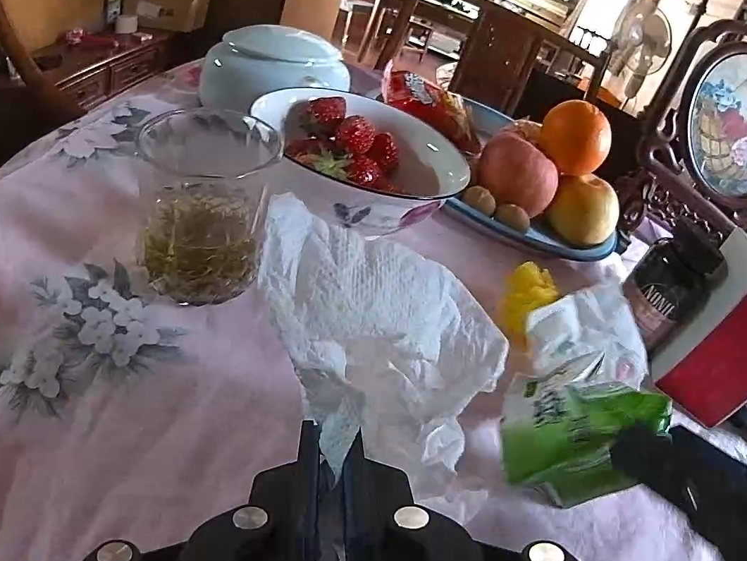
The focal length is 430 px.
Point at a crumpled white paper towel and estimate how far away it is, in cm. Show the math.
Location: (388, 324)
Opposite edges: (322, 434), (406, 246)
Size in the image = sqrt((406 - 322)^2 + (434 - 246)^2) = 206 px
Real size ≈ 5.8 cm
Distance = focal length * real size / size in the image = 430 * 5.8 / 206 = 12.1 cm
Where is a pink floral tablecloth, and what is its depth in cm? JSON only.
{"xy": [14, 435], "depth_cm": 14.8}
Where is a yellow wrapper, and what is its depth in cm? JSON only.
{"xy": [527, 292], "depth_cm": 26.0}
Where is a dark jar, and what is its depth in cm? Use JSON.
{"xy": [669, 289], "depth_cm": 26.6}
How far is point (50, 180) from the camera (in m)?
0.232
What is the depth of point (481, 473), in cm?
19.9
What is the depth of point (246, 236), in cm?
21.3
